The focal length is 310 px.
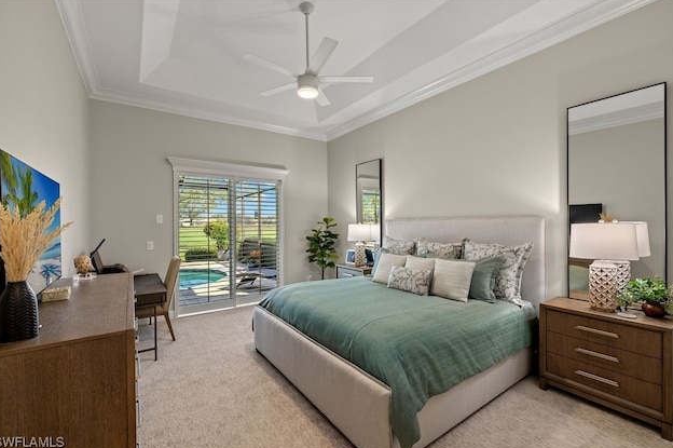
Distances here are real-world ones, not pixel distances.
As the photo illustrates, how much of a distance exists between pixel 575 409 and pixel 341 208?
399 cm

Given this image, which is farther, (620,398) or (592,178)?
(592,178)

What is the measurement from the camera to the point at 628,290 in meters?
2.18

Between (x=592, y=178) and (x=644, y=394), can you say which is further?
(x=592, y=178)

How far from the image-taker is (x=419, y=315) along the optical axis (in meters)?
2.14

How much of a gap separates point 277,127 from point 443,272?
3745 millimetres

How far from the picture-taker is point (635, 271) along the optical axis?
2340 mm

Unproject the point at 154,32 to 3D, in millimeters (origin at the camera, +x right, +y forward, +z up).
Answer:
(-1682, 2851, 1767)

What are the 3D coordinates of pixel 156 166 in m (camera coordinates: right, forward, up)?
(-2.49, 4.26, 0.79)

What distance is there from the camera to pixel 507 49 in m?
3.00

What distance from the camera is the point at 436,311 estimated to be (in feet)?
7.42

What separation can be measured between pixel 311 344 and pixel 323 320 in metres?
0.20

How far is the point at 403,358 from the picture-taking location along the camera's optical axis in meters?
1.72

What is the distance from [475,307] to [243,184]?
3.79 metres

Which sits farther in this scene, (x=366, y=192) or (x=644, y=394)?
(x=366, y=192)

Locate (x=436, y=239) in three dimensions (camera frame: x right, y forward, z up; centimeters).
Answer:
(119, 368, -18)

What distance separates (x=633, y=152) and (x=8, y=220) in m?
3.67

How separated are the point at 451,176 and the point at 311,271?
3056 mm

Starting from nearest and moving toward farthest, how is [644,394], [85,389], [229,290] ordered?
1. [85,389]
2. [644,394]
3. [229,290]

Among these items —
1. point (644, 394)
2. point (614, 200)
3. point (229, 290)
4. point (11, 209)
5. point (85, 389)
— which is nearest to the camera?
point (85, 389)

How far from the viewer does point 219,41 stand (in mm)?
2994

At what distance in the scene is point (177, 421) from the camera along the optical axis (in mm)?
2102

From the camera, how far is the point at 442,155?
376 centimetres
